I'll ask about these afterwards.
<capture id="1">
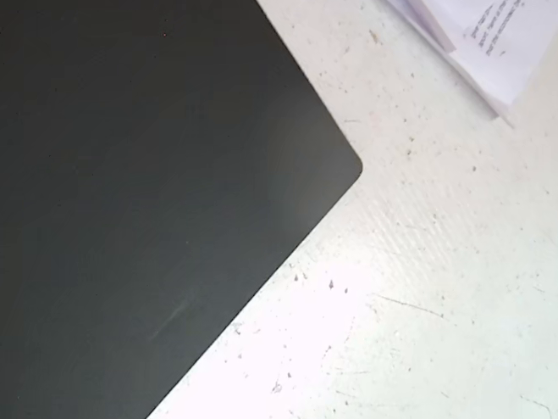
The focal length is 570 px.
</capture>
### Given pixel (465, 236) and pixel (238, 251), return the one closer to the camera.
pixel (238, 251)

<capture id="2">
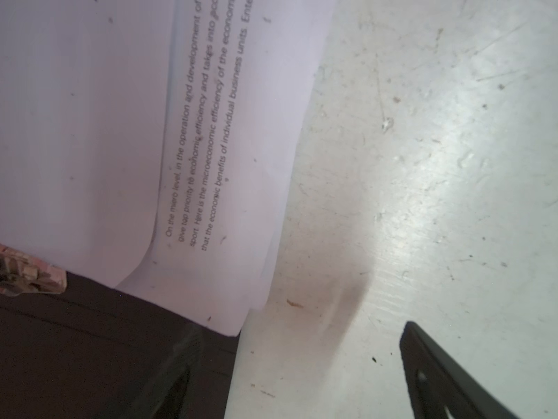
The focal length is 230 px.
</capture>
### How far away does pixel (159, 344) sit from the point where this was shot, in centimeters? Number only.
15.1

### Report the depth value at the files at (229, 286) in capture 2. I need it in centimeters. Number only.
12.9

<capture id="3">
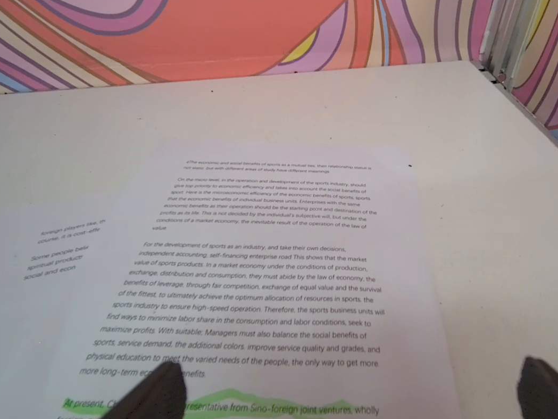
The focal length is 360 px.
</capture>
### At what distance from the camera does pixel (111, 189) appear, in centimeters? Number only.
28.8

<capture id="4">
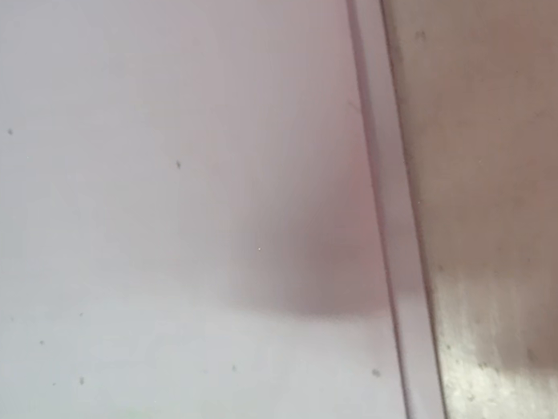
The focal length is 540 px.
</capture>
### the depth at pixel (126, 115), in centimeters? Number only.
12.9

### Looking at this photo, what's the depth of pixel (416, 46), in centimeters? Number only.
10.4

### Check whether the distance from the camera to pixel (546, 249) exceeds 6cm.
yes

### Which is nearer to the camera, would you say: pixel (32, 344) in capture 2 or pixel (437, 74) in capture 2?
pixel (437, 74) in capture 2

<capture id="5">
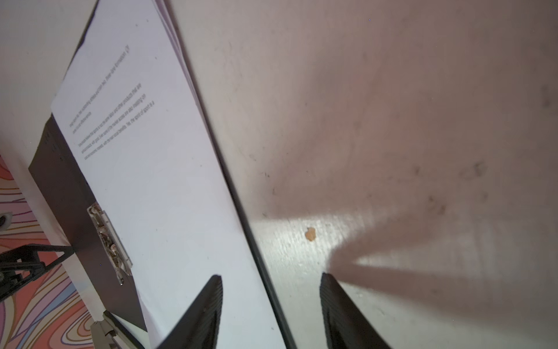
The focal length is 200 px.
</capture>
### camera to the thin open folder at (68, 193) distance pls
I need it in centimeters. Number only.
28.8

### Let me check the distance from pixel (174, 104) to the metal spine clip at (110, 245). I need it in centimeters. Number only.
24.0

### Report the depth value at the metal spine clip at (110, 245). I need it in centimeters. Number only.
25.4

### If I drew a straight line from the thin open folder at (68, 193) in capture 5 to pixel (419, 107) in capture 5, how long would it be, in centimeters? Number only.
41.5

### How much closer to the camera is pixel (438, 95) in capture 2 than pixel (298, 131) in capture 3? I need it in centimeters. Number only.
23.1

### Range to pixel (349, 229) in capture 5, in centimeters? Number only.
8.7

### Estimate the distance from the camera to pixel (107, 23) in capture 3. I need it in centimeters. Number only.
38.9

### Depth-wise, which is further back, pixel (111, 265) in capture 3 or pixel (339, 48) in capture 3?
pixel (339, 48) in capture 3

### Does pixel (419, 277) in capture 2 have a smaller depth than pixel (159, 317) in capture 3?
yes

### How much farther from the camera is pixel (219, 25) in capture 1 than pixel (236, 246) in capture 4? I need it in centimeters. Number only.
12.6

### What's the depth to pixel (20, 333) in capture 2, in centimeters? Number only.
16.7

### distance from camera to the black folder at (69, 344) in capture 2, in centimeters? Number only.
16.4

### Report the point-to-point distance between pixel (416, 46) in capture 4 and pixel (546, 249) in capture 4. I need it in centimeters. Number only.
4.6

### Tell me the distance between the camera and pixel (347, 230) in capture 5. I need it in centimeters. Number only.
8.7

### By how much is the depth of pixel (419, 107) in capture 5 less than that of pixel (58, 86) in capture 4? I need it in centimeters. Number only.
7.2

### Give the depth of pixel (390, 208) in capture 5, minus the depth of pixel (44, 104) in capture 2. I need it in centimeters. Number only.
-3.7

